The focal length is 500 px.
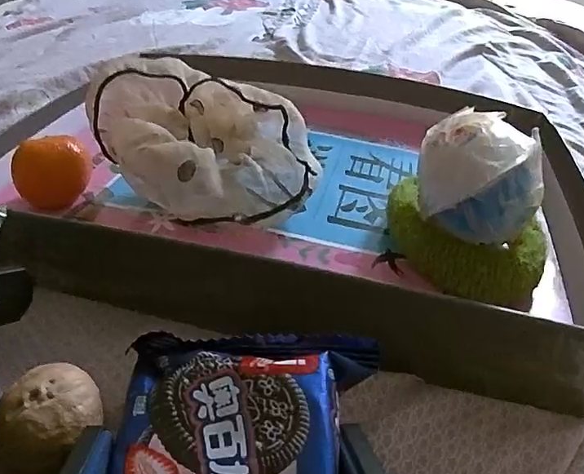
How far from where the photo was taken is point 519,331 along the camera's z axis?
0.14 meters

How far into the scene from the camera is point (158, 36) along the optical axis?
0.48 m

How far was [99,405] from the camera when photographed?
124 mm

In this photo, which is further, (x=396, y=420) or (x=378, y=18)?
(x=378, y=18)

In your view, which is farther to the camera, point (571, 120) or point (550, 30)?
point (550, 30)

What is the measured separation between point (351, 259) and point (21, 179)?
15.9 cm

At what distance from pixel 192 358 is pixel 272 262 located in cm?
4.4

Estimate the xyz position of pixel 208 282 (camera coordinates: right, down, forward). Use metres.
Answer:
(-0.028, 0.015, 0.164)

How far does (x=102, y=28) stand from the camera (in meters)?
0.52

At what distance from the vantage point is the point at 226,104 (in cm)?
23.4

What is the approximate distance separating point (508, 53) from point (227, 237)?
1.587 feet

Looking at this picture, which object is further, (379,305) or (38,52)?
(38,52)

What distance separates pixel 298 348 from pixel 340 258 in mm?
85

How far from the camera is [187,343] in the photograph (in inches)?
4.99

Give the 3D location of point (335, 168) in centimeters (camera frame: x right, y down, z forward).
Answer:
(2.4, -3.8, 27.3)

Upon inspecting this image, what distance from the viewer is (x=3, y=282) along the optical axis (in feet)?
0.44

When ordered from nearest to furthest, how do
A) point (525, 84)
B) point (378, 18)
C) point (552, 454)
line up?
point (552, 454), point (525, 84), point (378, 18)

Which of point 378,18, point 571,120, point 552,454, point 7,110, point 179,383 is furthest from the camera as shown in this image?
point 378,18

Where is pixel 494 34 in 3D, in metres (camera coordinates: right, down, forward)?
(0.269, -0.269, 0.581)

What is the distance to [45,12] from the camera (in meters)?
0.61

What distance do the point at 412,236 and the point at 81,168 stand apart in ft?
0.51

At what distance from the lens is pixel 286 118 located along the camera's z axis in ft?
0.75

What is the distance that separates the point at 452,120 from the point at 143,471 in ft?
0.53
